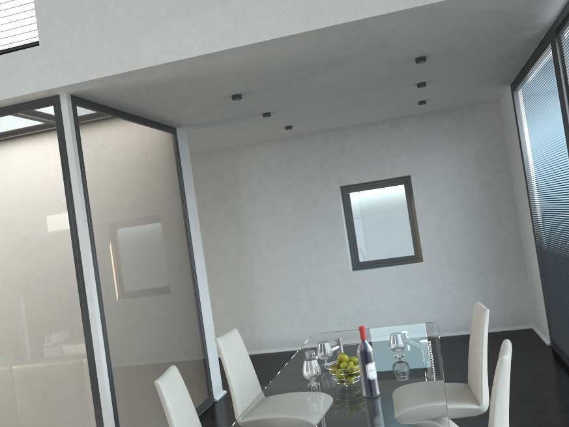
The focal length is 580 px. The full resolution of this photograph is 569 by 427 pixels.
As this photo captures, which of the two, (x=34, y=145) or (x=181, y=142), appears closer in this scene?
(x=34, y=145)

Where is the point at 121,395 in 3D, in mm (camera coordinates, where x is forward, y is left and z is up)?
(4086, 1149, -1282)

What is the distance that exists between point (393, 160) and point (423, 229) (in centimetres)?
93

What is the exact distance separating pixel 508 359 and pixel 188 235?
3847 mm

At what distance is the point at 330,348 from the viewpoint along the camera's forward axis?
3402mm

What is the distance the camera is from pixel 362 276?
7.23 m

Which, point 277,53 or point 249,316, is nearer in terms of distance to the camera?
point 277,53

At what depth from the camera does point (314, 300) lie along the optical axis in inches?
290

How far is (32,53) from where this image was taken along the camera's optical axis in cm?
384

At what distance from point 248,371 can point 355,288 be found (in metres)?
3.72

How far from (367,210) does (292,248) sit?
1.09 metres

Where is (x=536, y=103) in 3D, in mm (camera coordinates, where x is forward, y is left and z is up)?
(4904, -2146, 937)

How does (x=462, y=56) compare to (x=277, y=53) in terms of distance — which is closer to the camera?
(x=277, y=53)

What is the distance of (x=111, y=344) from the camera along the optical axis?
4.06 metres

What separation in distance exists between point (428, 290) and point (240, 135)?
2943 millimetres

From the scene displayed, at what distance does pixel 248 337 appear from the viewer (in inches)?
299

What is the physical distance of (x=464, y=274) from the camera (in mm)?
6939

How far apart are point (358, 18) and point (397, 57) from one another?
1012 mm

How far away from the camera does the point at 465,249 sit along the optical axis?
6933 millimetres

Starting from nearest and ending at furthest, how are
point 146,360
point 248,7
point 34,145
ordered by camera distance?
point 248,7, point 34,145, point 146,360

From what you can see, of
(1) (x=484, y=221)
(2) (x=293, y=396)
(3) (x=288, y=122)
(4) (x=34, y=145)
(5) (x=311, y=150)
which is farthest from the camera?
(5) (x=311, y=150)

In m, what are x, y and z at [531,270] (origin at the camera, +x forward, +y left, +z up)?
(6.37, -2.73, -0.63)

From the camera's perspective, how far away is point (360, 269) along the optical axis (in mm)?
7432
